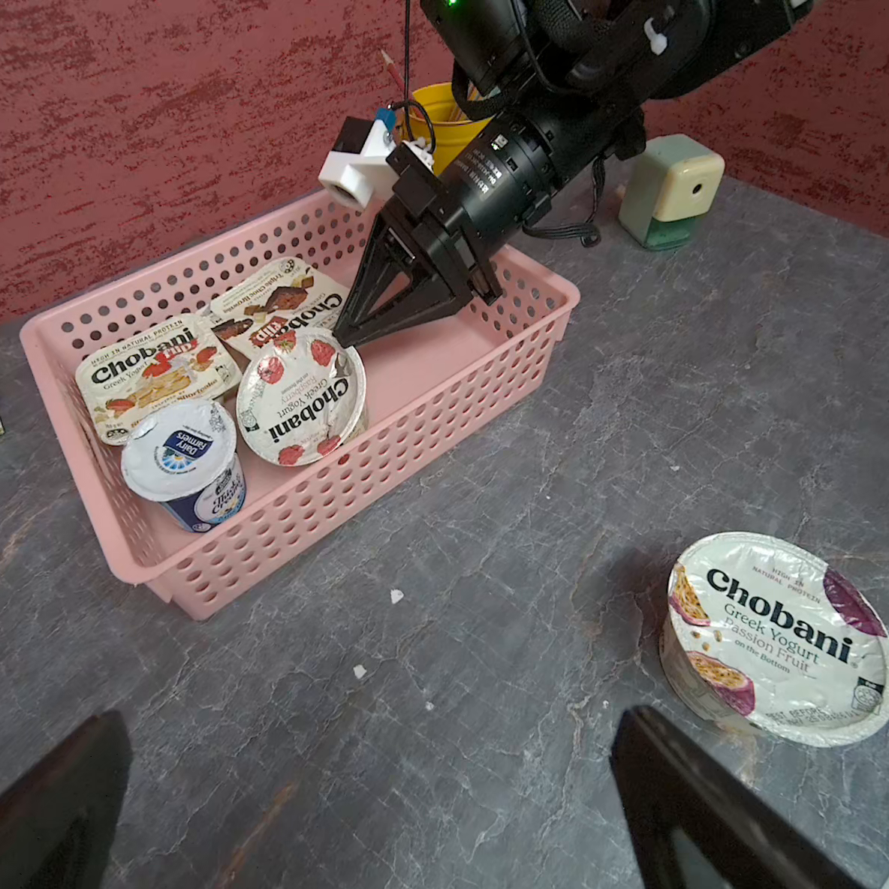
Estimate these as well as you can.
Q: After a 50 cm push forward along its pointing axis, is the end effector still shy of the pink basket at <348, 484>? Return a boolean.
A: false
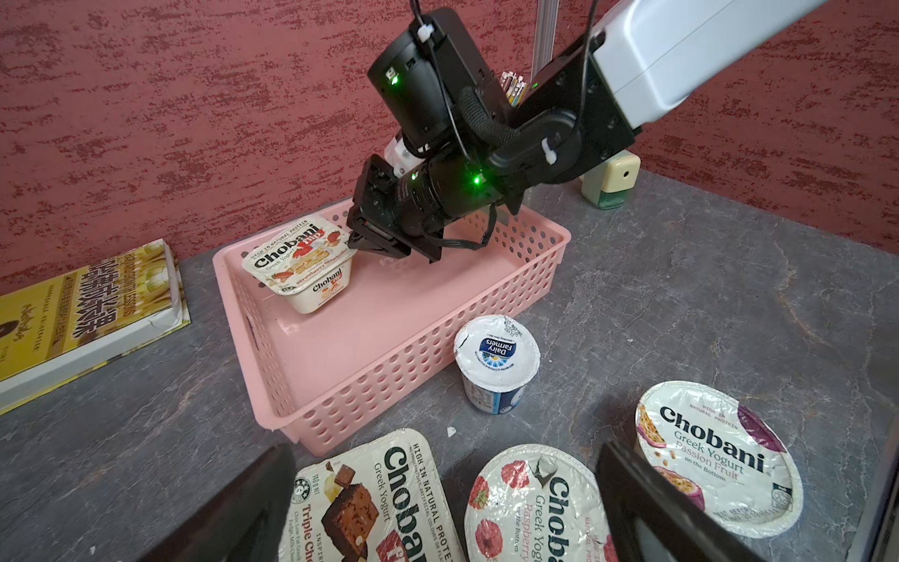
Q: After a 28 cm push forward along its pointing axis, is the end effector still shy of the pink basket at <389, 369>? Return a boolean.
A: false
